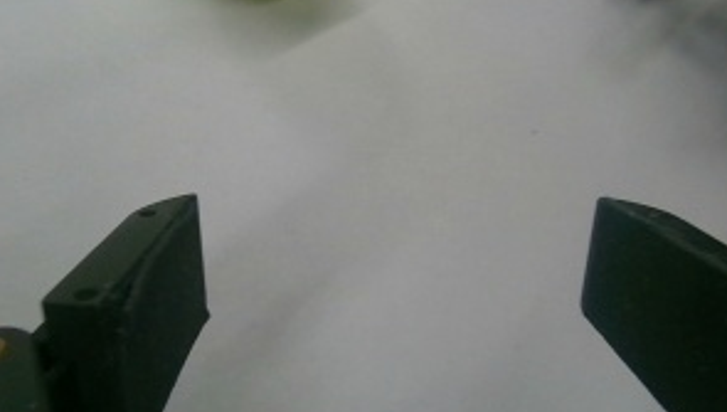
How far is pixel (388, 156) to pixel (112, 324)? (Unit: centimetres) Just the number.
14.7

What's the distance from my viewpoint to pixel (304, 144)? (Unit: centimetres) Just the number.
19.0

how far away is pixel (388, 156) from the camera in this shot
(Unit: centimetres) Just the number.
20.1

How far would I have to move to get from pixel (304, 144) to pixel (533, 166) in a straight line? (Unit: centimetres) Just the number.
9.9

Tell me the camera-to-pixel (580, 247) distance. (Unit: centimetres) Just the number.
21.5

